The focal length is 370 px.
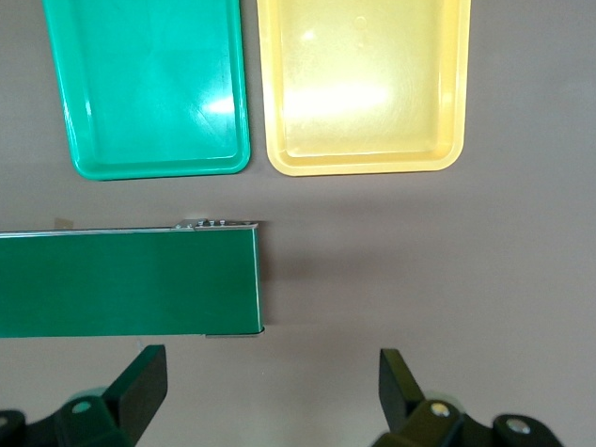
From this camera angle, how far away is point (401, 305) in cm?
56.5

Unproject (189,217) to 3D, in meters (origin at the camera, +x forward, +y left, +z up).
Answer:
(0.547, 0.163, 0.008)

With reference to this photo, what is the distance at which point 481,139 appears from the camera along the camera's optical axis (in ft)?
1.666

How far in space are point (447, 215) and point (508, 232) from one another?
9.6 centimetres

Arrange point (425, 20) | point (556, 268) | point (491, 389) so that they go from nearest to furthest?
1. point (425, 20)
2. point (556, 268)
3. point (491, 389)

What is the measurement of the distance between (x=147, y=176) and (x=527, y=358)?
2.138 ft

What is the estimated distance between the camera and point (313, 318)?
575 mm

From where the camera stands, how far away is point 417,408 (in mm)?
107

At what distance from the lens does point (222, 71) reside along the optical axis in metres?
0.501

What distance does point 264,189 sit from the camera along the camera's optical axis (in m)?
0.534

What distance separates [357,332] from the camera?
0.578 meters

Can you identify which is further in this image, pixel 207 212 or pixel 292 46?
pixel 207 212

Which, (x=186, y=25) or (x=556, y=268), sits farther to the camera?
(x=556, y=268)

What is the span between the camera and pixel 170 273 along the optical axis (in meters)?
0.491

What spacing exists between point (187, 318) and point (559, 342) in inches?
22.69

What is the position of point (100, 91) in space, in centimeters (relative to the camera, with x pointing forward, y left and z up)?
(51.2, 28.0, 18.6)

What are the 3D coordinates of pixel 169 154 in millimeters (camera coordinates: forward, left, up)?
(528, 186, 99)

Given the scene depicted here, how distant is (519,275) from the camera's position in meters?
0.548

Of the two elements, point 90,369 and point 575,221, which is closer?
point 575,221

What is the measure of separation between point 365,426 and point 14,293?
0.578m

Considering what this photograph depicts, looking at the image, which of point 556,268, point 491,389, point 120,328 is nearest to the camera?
point 120,328

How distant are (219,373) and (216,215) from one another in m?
0.266

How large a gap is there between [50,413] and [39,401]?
0.095 feet
